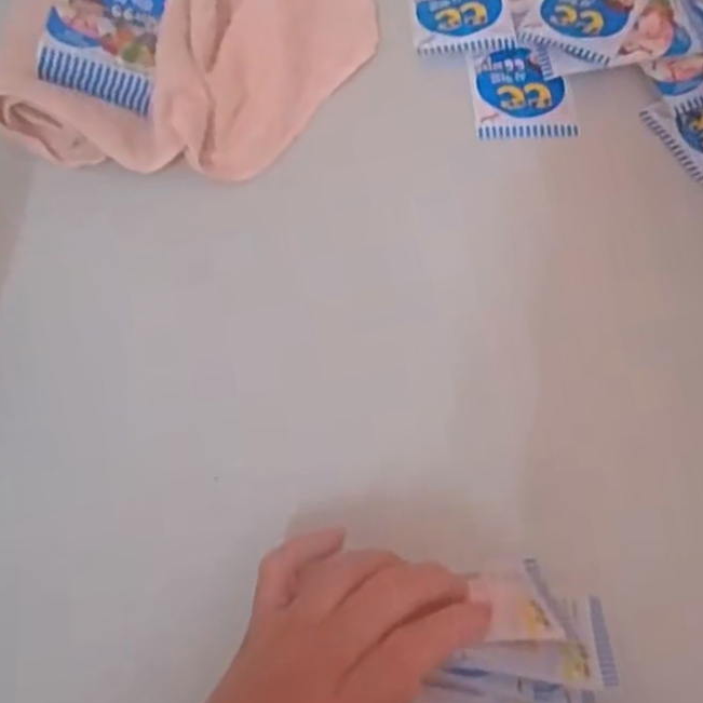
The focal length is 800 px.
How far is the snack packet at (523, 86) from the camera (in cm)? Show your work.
Opposite edges: (470, 92), (572, 92)
Real size ~ 6.3 cm
Apparent size = 572 - 470 = 102 px
Depth = focal length * real size / apparent size = 800 * 6.3 / 102 = 49.4 cm
